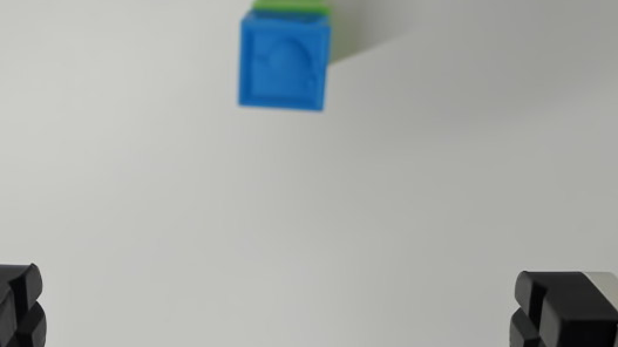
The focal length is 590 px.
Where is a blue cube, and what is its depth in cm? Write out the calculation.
Position in the image: (285, 43)
Opposite edges: (241, 58), (328, 63)
Size in the image = sqrt((328 - 241)^2 + (63 - 58)^2) = 87 px
True size: about 5.3 cm
Distance = focal length * true size / size in the image = 590 * 5.3 / 87 = 35.9 cm
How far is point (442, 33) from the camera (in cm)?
45.7
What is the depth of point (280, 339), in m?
0.536
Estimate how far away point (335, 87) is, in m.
0.470
